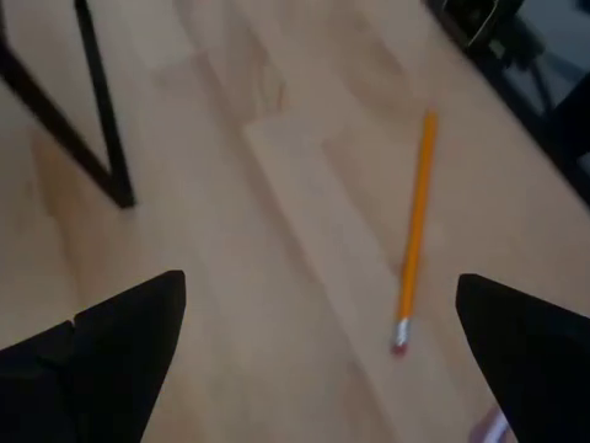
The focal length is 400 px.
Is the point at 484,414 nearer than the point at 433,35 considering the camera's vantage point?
Yes

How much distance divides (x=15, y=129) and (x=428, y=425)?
337 mm

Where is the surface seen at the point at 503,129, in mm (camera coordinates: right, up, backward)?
(159, 70, -305)

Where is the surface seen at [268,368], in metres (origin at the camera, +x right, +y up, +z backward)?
(-0.015, -0.085, -0.229)

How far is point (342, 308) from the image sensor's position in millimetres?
246

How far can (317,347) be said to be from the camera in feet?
0.77

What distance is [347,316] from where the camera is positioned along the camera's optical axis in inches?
9.59

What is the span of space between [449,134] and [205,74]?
0.19 metres

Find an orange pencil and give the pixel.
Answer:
(416, 234)

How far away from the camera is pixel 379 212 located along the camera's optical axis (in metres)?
0.27

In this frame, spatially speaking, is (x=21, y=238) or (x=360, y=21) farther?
(x=360, y=21)

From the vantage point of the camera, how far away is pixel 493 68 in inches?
12.68

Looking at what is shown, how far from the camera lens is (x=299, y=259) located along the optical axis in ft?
0.84

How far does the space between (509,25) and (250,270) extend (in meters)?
0.27

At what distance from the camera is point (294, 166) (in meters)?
0.28

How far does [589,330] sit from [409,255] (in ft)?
0.62

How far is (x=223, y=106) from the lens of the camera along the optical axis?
0.984ft

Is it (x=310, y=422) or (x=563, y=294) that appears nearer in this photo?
(x=310, y=422)
